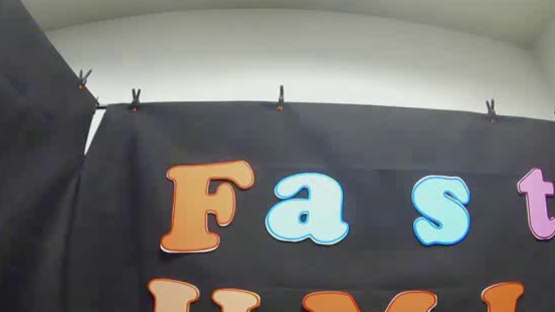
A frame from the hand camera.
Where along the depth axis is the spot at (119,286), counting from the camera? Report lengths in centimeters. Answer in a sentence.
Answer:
The spot at (119,286) lies at roughly 77.3 cm from the camera.
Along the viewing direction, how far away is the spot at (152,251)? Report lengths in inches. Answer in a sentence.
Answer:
The spot at (152,251) appears at a camera distance of 32.2 in.
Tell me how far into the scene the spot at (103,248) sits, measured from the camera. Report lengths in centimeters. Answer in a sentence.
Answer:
The depth of the spot at (103,248) is 81.7 cm.
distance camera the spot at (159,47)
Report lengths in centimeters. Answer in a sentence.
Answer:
The z-distance from the camera to the spot at (159,47) is 203.3 cm.
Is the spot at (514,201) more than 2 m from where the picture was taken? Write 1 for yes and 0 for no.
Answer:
0
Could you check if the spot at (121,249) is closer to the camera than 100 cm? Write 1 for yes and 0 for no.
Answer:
1
